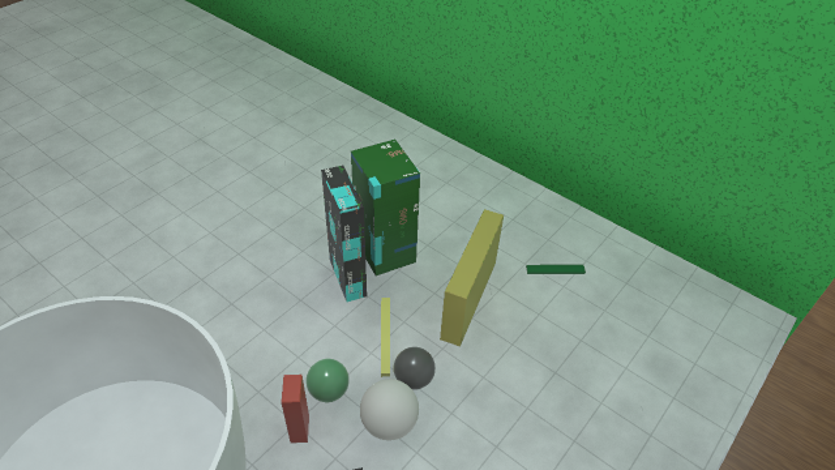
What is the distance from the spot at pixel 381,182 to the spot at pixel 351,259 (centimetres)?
About 9.0 centimetres

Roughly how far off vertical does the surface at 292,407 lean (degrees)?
About 2°

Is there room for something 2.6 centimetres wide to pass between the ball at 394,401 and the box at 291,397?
Yes

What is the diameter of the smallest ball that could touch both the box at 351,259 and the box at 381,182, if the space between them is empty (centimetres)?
About 1.6 centimetres

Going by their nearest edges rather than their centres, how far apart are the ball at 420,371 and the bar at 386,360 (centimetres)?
About 0.8 centimetres

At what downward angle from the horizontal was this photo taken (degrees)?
About 46°

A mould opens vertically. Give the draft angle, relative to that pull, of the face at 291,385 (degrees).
About 90°

